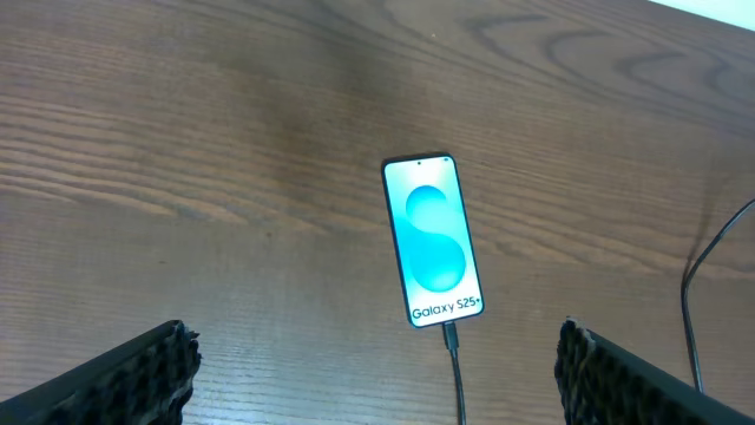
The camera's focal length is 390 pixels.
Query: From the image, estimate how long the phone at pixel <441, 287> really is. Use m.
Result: Approx. 0.163 meters.
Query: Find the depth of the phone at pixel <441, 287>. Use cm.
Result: Approx. 35.8 centimeters.
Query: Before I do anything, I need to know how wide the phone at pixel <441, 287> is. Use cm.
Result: Approx. 7.4 centimeters.
